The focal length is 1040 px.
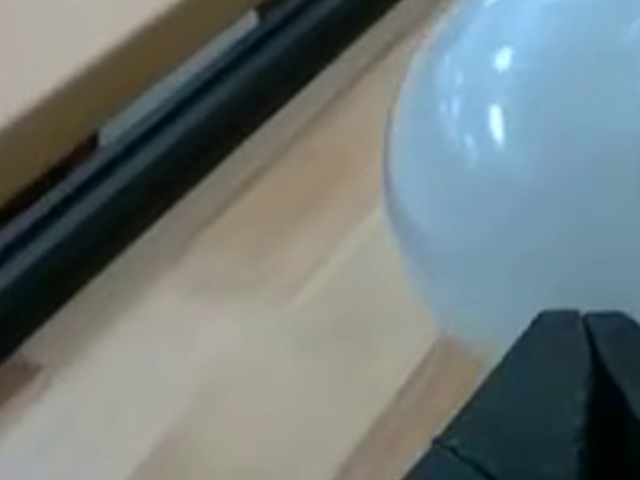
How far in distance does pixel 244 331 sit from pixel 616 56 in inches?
7.29

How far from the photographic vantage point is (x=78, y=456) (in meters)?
0.272

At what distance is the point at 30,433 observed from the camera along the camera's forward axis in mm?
280

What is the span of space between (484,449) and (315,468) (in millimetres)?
187

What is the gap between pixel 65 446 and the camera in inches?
10.81

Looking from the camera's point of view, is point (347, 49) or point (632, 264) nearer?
point (632, 264)

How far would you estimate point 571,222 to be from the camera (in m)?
0.121

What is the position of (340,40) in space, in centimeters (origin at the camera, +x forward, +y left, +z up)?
(38.1, -0.8, 7.3)

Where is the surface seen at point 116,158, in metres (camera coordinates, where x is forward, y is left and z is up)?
(0.331, 0.061, 0.026)

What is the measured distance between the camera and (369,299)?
291mm

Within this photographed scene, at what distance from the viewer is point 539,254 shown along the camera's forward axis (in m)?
0.123

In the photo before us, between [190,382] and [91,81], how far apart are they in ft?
0.505

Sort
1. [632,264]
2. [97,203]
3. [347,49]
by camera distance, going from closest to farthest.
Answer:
[632,264], [97,203], [347,49]

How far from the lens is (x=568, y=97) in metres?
0.121

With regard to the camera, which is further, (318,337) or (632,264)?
(318,337)

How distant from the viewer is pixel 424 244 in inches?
5.22

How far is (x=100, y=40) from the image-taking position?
1.331 ft

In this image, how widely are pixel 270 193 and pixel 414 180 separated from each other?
8.00 inches

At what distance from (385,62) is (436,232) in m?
0.254

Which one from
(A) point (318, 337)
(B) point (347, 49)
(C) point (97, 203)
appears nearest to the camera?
(A) point (318, 337)

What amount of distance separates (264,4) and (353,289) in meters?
0.189

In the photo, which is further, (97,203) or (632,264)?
(97,203)

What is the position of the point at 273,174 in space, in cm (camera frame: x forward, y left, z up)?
(33.9, 1.4, 2.1)
